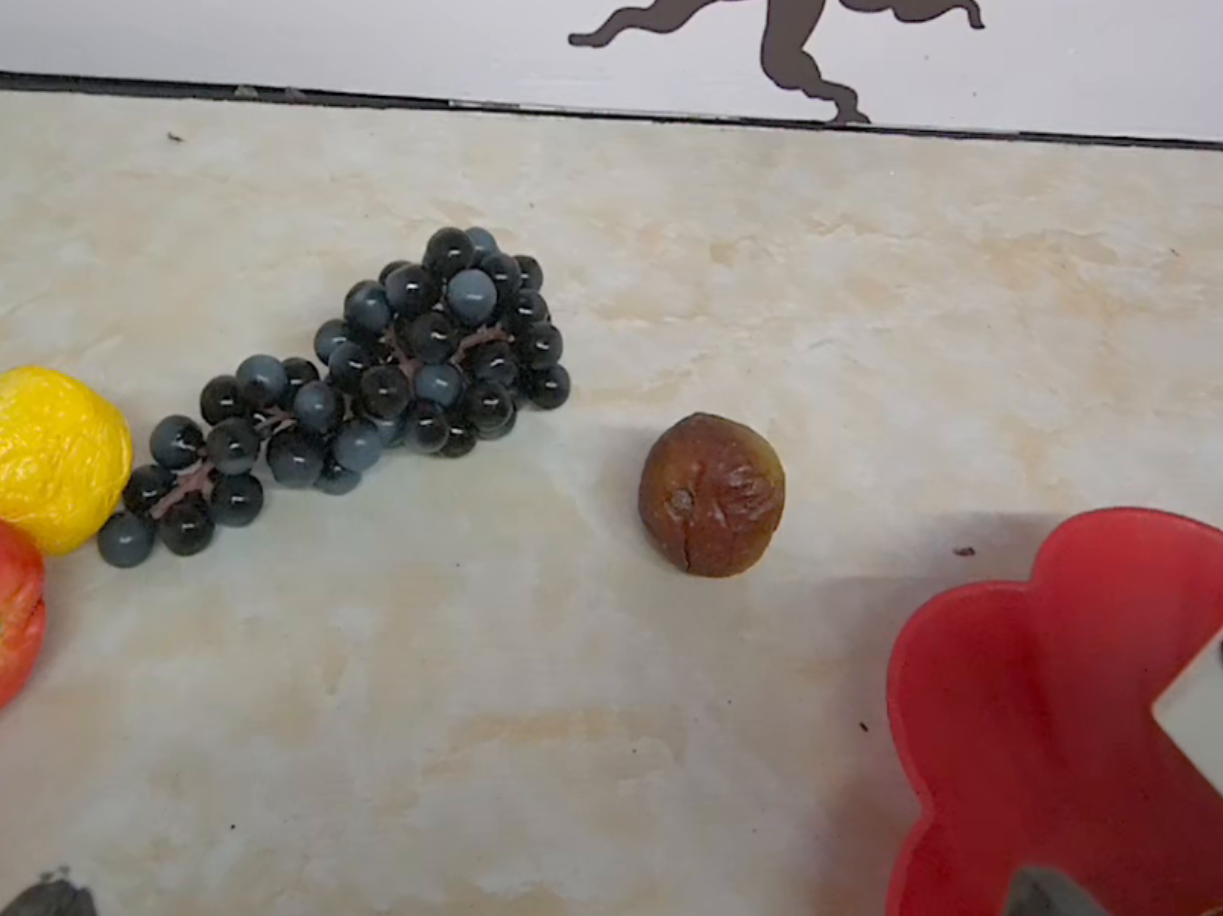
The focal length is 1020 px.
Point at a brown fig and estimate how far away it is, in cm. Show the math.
Position in the image: (716, 467)
Endpoints: (676, 564), (745, 426)
Size in the image = sqrt((745 - 676)^2 + (564 - 426)^2) = 154 px
True size ≈ 5.0 cm
Depth = focal length * true size / size in the image = 1020 * 5.0 / 154 = 33.1 cm
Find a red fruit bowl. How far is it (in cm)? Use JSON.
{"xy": [1050, 777], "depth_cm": 30.8}
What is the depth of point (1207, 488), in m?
0.42
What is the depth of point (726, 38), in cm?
60.7
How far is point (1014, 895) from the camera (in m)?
0.09
